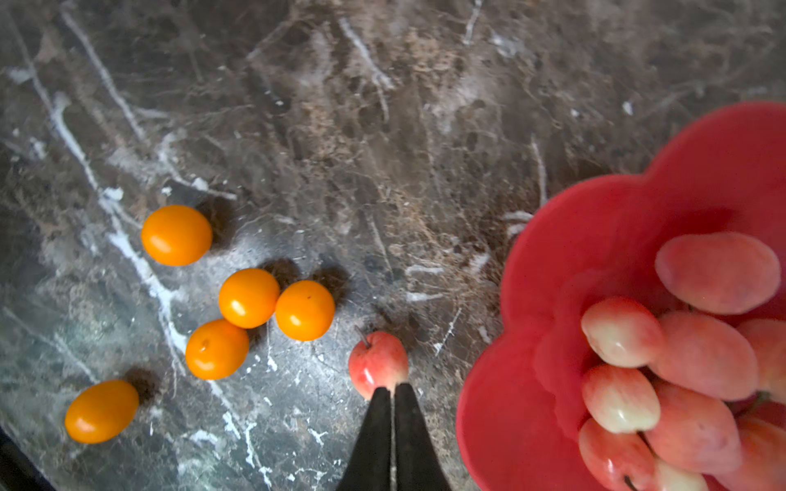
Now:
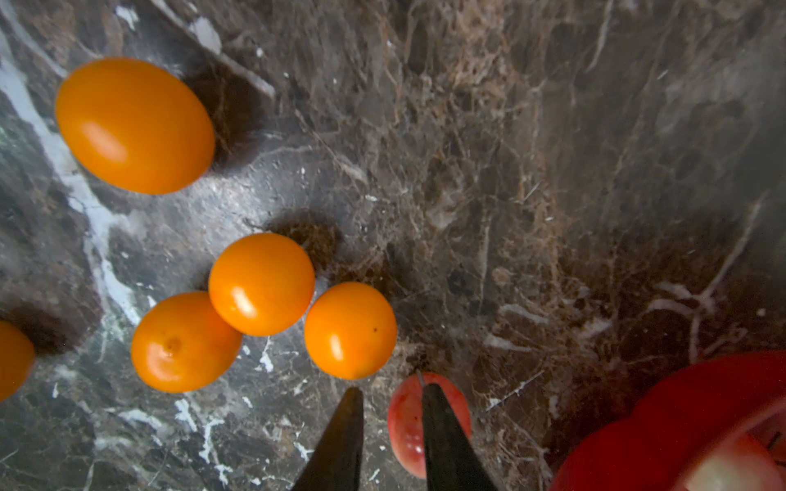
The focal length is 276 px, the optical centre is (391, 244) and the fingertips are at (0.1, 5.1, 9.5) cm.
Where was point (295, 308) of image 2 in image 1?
[269, 305]
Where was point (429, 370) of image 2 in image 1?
[377, 332]
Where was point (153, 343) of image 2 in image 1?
[195, 346]
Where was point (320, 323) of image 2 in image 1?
[280, 306]
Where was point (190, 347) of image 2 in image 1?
[215, 342]
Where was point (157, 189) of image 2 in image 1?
[186, 260]
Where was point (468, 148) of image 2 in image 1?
[342, 184]
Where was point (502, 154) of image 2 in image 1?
[361, 179]
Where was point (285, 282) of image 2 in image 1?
[259, 291]
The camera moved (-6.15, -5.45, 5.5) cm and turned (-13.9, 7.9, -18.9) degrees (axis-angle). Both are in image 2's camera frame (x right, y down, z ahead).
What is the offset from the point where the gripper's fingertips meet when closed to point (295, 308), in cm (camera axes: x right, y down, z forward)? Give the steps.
Same point in image 1: (269, 305)
Lens distortion: small
Without the rotation = (269, 305) rotated by (13.9, -7.9, 18.9) degrees = (218, 188)
Shift in y = 188 − 308 = -120 px
Pixels from centre = 188 − 244 = -56 px
Depth = (focal length × move down − pixels from centre × move ahead) ÷ shift = (276 × (-5.45) − (-56) × 5.5) ÷ (-120) = (-1504.2 − (-308)) ÷ (-120) = -1196.2 ÷ (-120) = 10.0 cm
Right of the camera ≈ -3.4 cm
Down from the camera ≈ 2.1 cm
Offset = (right, down, depth) − fingertips = (-3.4, 2.1, 10.0) − (0.1, 5.1, 9.5) = (-3.5, -3.0, 0.5) cm
Between the fingers? no
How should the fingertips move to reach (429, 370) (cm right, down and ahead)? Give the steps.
Same point in image 1: (377, 332)
Lens distortion: small
Without the rotation = (377, 332) rotated by (13.9, -7.9, 18.9) degrees = (324, 249)
Shift in y = 249 − 370 = -121 px
Pixels from centre = 249 − 244 = 5 px
Depth = (focal length × move down − pixels from centre × move ahead) ÷ shift = (276 × (-5.45) − 5 × 5.5) ÷ (-121) = (-1504.2 − 27.5) ÷ (-121) = -1531.7 ÷ (-121) = 12.7 cm
Right of the camera ≈ 1.7 cm
Down from the camera ≈ 5.4 cm
Offset = (right, down, depth) − fingertips = (1.7, 5.4, 12.7) − (0.1, 5.1, 9.5) = (1.6, 0.3, 3.2) cm
Between the fingers? no
